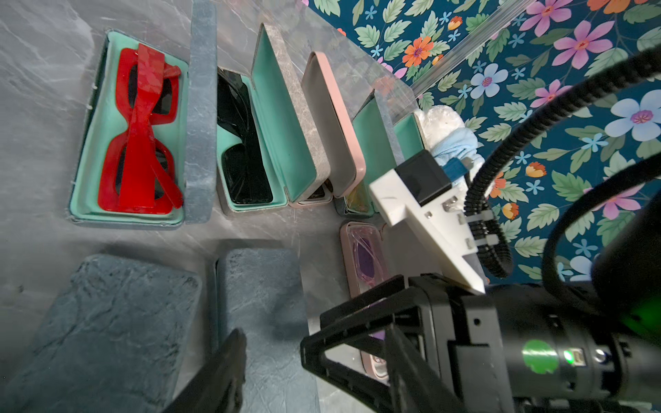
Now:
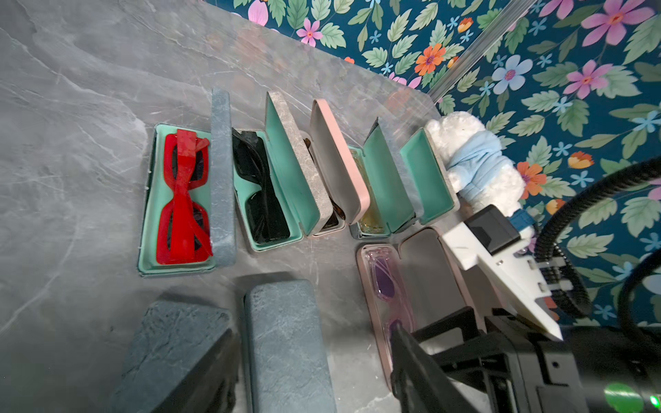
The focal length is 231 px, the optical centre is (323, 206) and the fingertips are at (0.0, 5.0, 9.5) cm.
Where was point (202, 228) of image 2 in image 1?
[167, 171]
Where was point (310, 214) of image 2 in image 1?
[299, 178]
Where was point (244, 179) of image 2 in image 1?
[222, 127]
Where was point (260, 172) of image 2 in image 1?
[242, 121]
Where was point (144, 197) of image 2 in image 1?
[85, 119]
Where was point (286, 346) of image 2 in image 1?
[266, 321]
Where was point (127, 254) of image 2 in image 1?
[52, 191]
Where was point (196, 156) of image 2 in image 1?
[163, 85]
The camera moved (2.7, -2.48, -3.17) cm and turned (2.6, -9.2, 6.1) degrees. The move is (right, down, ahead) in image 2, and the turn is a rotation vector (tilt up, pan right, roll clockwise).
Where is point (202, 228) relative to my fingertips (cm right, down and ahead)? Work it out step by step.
Match in image 1: (167, 171)
Lens distortion: small, but non-square pixels can throw off triangulation
Estimated depth ~ 23.4 cm
Right of the camera = (x - centre x) * depth / focal length = (202 - 323) * 23.4 / 231 = -12.3 cm
Down from the camera = (y - centre y) * depth / focal length = (228 - 206) * 23.4 / 231 = 2.2 cm
From the fingertips = (right, down, depth) - fingertips = (-12.3, 2.2, 23.4) - (0.0, 5.0, 9.5) = (-12.3, -2.8, 13.9) cm
Between the fingers? no
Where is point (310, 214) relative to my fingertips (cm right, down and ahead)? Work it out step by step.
Match in image 1: (299, 178)
Lens distortion: small
Corrected for the turn = (299, 178) rotated by (-2.6, 9.2, -6.1) degrees = (334, 189)
Parallax in y = 189 - 214 = -25 px
Pixels from centre = 189 - 206 = -17 px
Depth = (focal length * move down - pixels from centre * move ahead) / parallax = (231 * (-2.48) - (-17) * (-3.17)) / (-25) = (-572.88 - 53.89) / (-25) = -626.77 / (-25) = 25.1 cm
Right of the camera = (x - centre x) * depth / focal length = (310 - 323) * 25.1 / 231 = -1.4 cm
Down from the camera = (y - centre y) * depth / focal length = (214 - 206) * 25.1 / 231 = 0.9 cm
From the fingertips = (right, down, depth) - fingertips = (-1.4, 0.9, 25.1) - (0.0, 5.0, 9.5) = (-1.4, -4.1, 15.6) cm
Between the fingers? no
